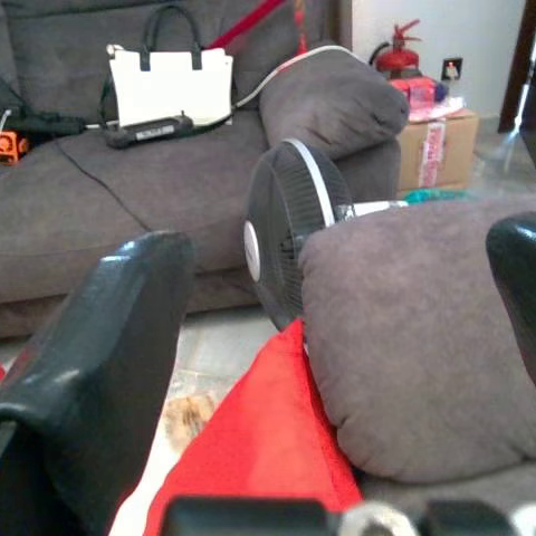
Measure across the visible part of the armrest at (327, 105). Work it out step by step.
Real size ≈ 26.7 cm
Endpoints: (266, 129), (388, 83)
Apparent size = √((388 − 266)² + (129 − 83)²) = 130 px
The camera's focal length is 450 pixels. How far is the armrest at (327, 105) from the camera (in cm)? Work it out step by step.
Depth = focal length × real size ÷ apparent size = 450 × 26.7 ÷ 130 = 92.4 cm
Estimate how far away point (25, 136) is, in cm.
118.2
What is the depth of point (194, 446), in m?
0.521
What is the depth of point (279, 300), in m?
0.745
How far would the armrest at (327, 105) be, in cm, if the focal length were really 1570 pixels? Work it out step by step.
Depth = focal length × real size ÷ apparent size = 1570 × 26.7 ÷ 130 = 322.5 cm
